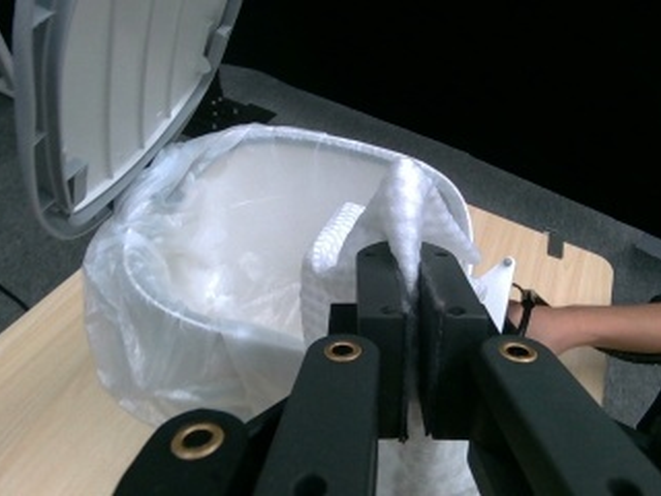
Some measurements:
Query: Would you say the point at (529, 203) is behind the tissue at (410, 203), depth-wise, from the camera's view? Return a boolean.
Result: true
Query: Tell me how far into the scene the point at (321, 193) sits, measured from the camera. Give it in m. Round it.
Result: Measured from the camera, the point at (321, 193) is 0.37 m away.
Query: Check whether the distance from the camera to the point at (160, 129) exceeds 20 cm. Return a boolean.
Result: true
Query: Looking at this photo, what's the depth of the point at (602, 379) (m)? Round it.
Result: The distance between the lens and the point at (602, 379) is 0.49 m.
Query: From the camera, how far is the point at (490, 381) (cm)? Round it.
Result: The camera is separated from the point at (490, 381) by 7 cm.
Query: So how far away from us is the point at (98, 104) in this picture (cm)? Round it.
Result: The point at (98, 104) has a depth from the camera of 21 cm.
